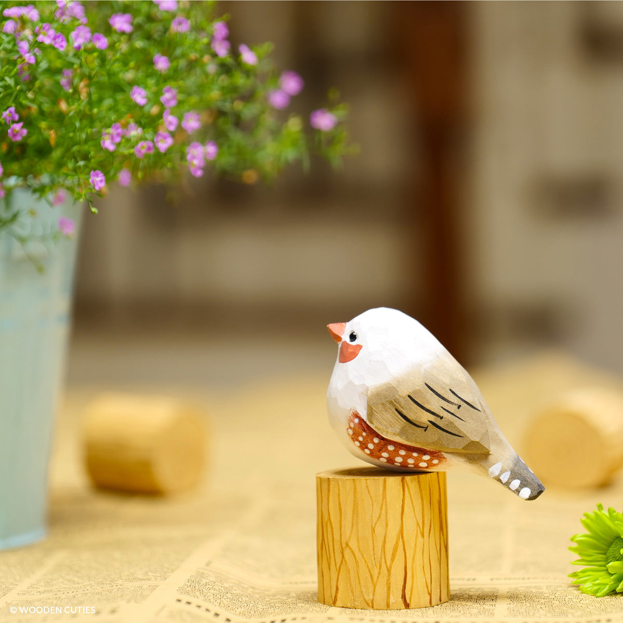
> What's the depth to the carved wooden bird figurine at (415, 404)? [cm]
35.0 centimetres.
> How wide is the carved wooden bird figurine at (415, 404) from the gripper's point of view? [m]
About 0.042 metres, judging by the image.
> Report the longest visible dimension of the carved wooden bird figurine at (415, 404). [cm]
Somewhere around 8.5 centimetres.
